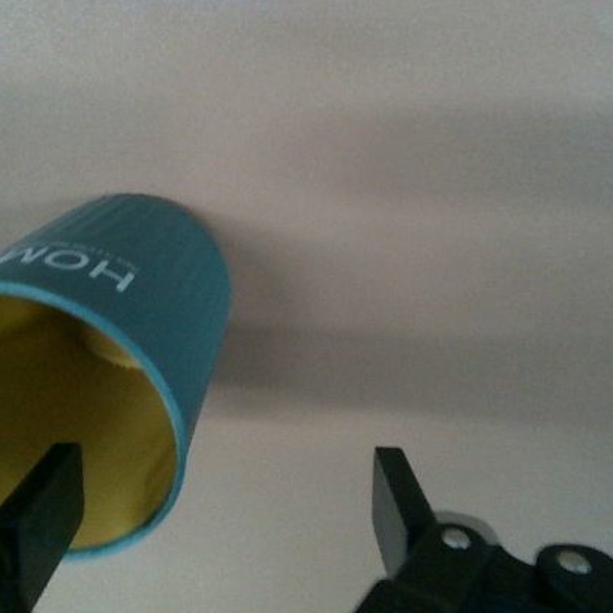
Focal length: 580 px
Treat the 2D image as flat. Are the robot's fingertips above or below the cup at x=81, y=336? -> Below
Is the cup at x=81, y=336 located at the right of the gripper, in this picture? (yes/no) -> No
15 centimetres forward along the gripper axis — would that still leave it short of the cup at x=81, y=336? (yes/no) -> No
